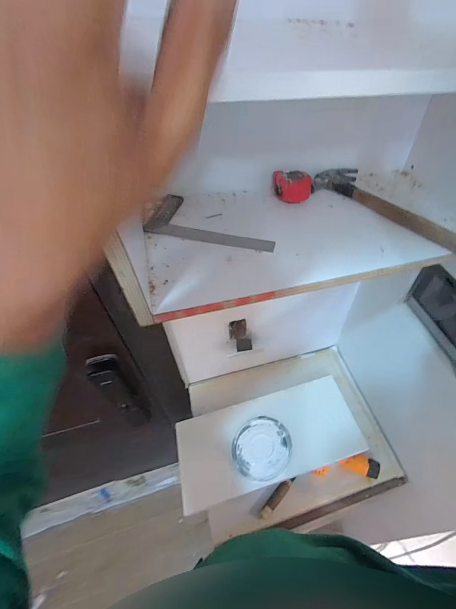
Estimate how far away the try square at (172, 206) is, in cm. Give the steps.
Edges: (144, 220), (275, 243)
Actual span ≈ 21.6 cm
Span in the image = √((275 − 144)² + (243 − 220)²) = 133 px
Focal length ≈ 300 px
Depth = focal length × actual span / span in the image = 300 × 21.6 / 133 = 48.7 cm
